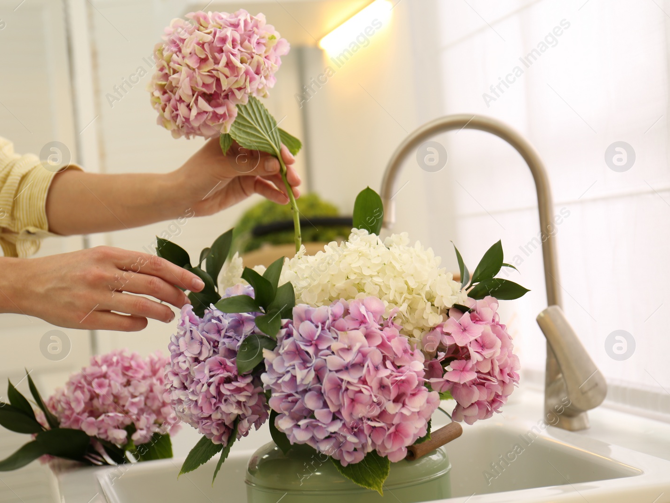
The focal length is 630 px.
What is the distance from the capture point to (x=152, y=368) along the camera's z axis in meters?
0.82

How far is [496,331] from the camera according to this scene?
47cm

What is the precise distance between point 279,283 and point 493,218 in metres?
1.05

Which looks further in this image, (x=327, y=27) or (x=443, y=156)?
(x=327, y=27)

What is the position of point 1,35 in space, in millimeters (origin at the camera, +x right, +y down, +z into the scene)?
(-1271, -824, 2413)

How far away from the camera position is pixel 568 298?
1153 mm

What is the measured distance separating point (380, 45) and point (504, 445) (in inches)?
67.3

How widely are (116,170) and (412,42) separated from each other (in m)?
1.37

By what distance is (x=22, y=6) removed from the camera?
8.06 ft

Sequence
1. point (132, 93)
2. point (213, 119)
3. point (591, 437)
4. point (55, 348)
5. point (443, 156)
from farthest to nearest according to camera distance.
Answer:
point (132, 93), point (55, 348), point (443, 156), point (591, 437), point (213, 119)

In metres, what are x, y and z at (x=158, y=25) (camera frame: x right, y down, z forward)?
(-0.73, -0.94, 2.62)

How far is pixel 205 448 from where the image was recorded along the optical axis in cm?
51

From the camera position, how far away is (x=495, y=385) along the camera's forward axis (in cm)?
47

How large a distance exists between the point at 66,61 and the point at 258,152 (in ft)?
6.81

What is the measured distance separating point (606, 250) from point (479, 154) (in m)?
0.57

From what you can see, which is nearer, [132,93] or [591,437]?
[591,437]

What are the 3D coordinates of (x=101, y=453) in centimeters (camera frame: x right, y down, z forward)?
(-29, 25, 78)

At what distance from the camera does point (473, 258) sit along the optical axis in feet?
5.34

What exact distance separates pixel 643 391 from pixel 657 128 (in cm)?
39

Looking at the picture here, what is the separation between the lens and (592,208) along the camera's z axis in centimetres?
109

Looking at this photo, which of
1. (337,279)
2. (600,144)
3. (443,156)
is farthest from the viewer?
(443,156)

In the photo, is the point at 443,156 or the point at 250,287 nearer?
the point at 250,287

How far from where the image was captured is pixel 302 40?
258 centimetres
